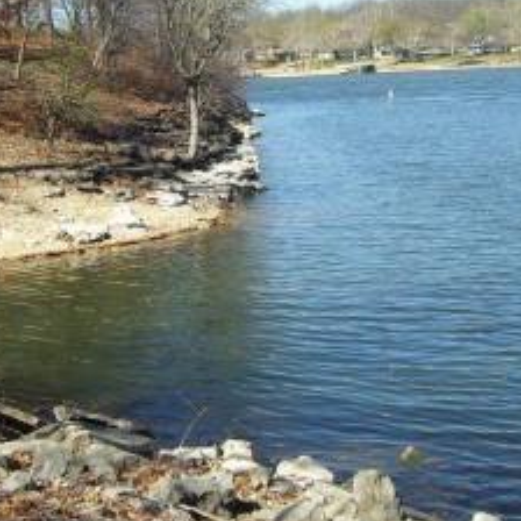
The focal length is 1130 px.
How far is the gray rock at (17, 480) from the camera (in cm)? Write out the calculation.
Edges: (0, 487), (33, 476)
Actual size ≈ 30.3 cm
Apparent size = √((33 - 0)² + (487 - 476)²) = 35 px
Distance = focal length · actual size / apparent size = 1130 · 30.3 / 35 = 978.3 cm
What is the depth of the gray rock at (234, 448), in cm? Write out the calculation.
Edges: (219, 449), (253, 449)
Actual size ≈ 35.1 cm
Apparent size = 253 - 219 = 34 px
Distance = focal length · actual size / apparent size = 1130 · 35.1 / 34 = 1166.6 cm
